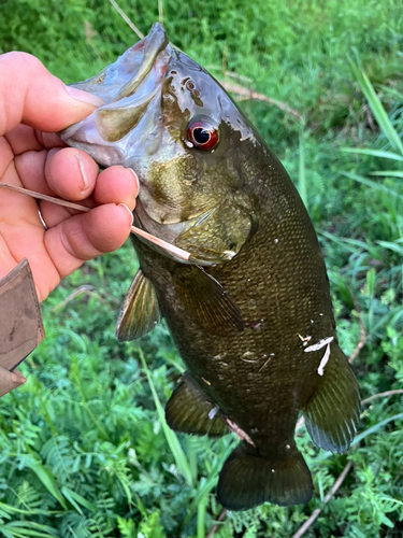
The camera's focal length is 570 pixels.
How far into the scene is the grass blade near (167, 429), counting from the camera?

Estimated at 0.51 m.

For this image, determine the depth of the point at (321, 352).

The depth is 0.43 m.

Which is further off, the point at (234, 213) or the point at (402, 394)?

The point at (402, 394), it's more distant.

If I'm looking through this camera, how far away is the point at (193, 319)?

Close to 0.41 m.

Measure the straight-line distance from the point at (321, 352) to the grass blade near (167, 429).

I get 0.17 m.

